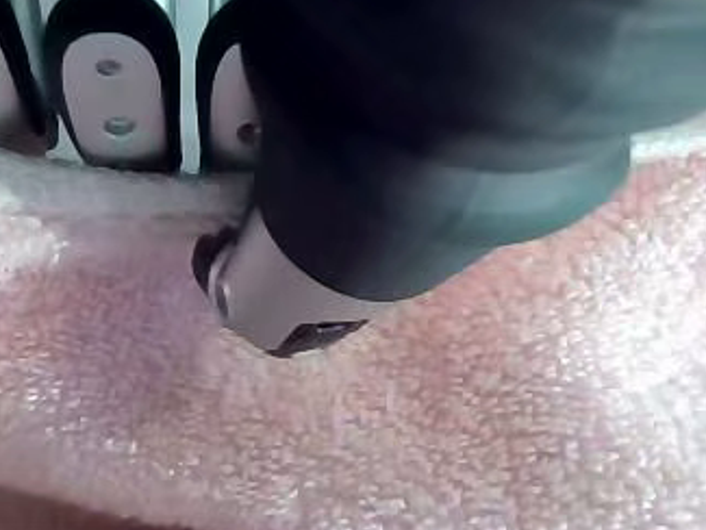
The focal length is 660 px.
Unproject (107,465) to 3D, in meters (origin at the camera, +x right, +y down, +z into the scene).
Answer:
(-0.042, 0.034, 0.110)

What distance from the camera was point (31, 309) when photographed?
0.12 metres

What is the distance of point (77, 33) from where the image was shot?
0.09 m

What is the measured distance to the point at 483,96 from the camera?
61 mm

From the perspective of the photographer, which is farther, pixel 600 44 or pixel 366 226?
pixel 366 226

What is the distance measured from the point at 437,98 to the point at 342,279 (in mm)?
31

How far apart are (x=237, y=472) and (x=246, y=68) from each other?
0.07 m

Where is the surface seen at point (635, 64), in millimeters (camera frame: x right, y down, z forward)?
(25, -18, 61)

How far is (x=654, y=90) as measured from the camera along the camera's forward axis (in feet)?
0.21

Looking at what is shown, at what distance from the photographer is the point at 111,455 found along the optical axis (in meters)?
0.11

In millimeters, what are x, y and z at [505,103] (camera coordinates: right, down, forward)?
(14, -15, 61)

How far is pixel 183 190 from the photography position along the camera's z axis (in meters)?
0.11

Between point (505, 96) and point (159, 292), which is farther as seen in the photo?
point (159, 292)

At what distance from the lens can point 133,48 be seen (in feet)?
0.30

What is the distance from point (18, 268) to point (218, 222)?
0.04 m

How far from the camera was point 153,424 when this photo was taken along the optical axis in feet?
0.37

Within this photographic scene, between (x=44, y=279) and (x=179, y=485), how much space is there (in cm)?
4.4

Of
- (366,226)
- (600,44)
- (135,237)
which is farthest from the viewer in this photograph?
(135,237)

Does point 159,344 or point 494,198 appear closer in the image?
point 494,198

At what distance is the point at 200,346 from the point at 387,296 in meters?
0.04

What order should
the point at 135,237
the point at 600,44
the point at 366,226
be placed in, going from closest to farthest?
the point at 600,44, the point at 366,226, the point at 135,237

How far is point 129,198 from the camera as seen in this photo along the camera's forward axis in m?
0.11

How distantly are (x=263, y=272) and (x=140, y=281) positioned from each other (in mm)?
35
